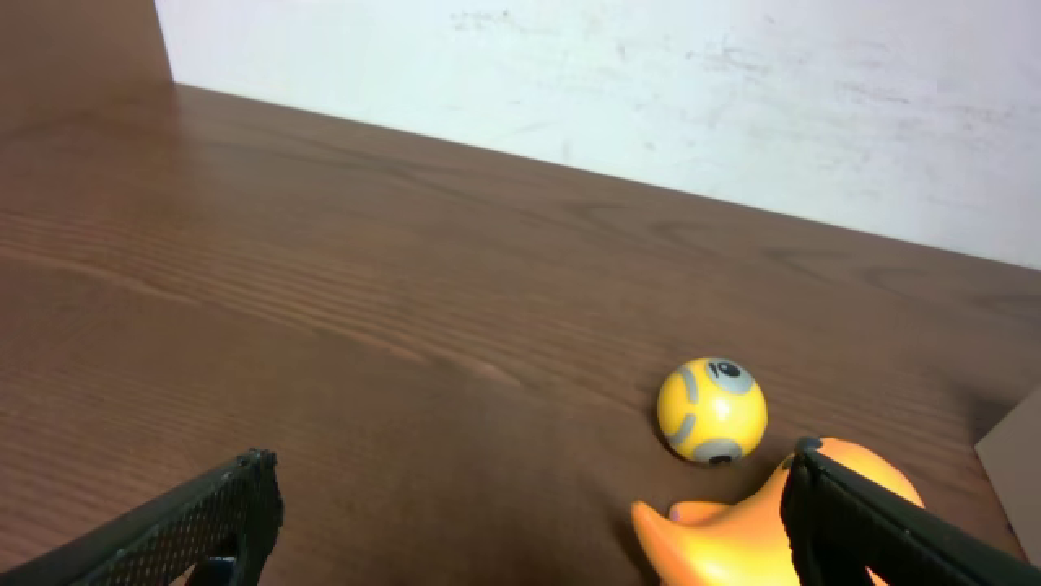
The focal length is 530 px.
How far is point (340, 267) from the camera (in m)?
0.404
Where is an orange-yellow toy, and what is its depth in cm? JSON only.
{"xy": [721, 546], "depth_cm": 20.2}
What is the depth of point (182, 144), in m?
0.538
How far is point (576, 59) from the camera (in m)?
0.556
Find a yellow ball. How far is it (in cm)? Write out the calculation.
Position in the image: (709, 397)
Opposite edges: (657, 411), (765, 411)
Apparent size = 765 - 657 = 108 px
Actual size ~ 5.6 cm
Distance from the camera = focal length * actual size / apparent size = 530 * 5.6 / 108 = 27.5 cm
